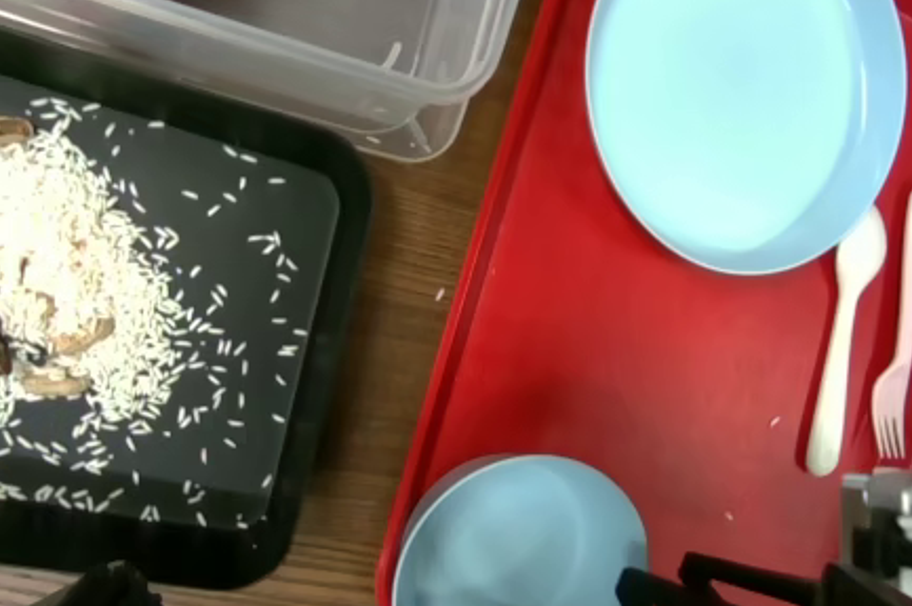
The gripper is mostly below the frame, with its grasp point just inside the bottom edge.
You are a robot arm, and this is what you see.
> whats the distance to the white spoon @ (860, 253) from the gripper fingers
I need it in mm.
361
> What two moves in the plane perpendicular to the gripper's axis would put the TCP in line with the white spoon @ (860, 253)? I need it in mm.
207 right, then 41 down
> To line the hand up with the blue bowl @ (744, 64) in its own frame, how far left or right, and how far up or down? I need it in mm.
132 right, then 54 up
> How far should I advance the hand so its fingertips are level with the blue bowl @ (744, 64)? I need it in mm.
306
